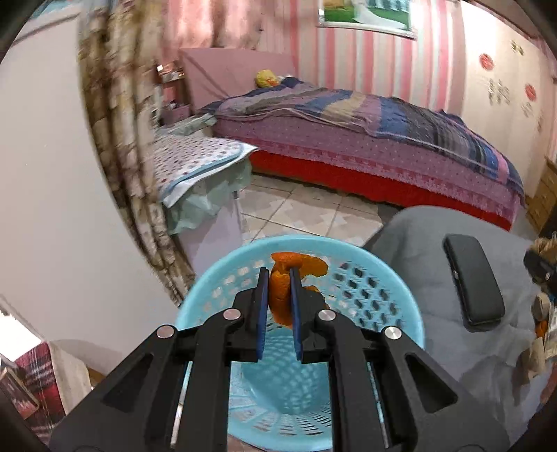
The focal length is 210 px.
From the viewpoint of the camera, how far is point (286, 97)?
1.385 metres

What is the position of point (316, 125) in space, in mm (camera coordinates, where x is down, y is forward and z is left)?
(-514, 1063, -207)

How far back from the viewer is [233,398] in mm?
183

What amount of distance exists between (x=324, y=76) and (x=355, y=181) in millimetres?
2245

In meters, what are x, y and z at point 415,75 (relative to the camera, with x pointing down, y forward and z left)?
(-1.901, 1.885, -1.780)

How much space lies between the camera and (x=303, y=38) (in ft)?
7.213

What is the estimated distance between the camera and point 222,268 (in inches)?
9.57

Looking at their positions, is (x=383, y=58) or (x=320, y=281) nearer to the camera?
(x=320, y=281)

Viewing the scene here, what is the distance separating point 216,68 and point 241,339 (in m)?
1.896

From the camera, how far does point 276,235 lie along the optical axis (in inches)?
40.95

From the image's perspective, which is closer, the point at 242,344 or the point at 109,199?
the point at 242,344

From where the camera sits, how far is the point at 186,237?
0.635 meters

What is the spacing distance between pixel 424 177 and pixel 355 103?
728mm

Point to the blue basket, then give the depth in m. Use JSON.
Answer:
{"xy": [383, 268], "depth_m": 0.235}

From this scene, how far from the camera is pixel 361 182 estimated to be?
3.734ft

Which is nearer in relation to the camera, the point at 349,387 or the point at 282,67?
the point at 349,387

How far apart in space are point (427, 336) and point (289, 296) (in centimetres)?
19.0

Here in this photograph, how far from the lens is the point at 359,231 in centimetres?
104.6
